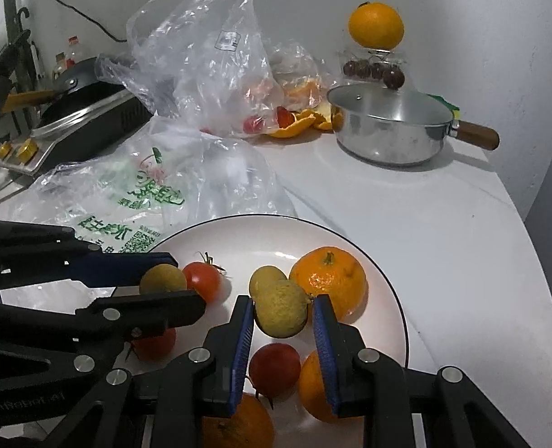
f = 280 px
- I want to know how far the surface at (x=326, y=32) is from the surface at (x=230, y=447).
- around 63.7 cm
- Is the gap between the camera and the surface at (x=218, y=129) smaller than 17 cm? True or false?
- false
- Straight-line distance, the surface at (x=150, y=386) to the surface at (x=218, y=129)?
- around 33.7 cm
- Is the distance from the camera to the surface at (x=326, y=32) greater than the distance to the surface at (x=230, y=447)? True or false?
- true
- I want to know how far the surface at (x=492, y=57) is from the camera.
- around 36.9 cm
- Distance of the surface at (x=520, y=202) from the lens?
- around 53.4 cm
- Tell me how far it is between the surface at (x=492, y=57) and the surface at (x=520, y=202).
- around 39.5 cm
